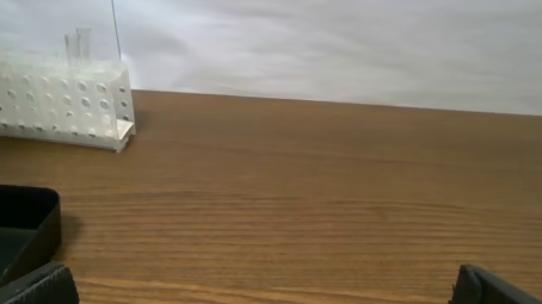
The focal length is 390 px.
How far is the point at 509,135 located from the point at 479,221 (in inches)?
9.99

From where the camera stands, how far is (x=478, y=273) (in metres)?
0.090

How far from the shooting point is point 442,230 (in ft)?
1.274

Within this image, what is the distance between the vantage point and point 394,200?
426mm

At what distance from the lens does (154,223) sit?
0.362 m

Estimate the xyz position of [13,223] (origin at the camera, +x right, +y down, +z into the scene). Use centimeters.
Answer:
(-22.6, 6.3, 33.4)

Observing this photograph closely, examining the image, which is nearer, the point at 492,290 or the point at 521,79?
the point at 492,290

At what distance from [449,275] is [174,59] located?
479 millimetres

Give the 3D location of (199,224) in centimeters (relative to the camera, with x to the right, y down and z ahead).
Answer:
(-6.7, 6.9, 36.7)

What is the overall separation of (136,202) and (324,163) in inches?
8.79

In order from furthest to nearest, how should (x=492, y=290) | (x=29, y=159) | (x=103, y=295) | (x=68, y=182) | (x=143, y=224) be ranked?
1. (x=29, y=159)
2. (x=68, y=182)
3. (x=143, y=224)
4. (x=103, y=295)
5. (x=492, y=290)

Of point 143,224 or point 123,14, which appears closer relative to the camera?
point 143,224

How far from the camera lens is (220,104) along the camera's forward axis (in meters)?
0.606

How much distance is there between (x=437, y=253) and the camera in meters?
0.359

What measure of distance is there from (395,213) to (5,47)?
61.4 cm

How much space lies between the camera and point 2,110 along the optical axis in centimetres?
45.0

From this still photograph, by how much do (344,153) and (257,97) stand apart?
199 millimetres

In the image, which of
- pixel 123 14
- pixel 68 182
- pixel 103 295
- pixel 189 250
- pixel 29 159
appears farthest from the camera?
pixel 123 14

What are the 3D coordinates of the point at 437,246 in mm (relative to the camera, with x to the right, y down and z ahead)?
(157, 89, 369)

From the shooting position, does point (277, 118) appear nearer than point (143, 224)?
No

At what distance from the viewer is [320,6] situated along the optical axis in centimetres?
57.3

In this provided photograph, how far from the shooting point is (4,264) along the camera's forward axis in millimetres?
303

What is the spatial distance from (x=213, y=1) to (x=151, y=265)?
15.66 inches
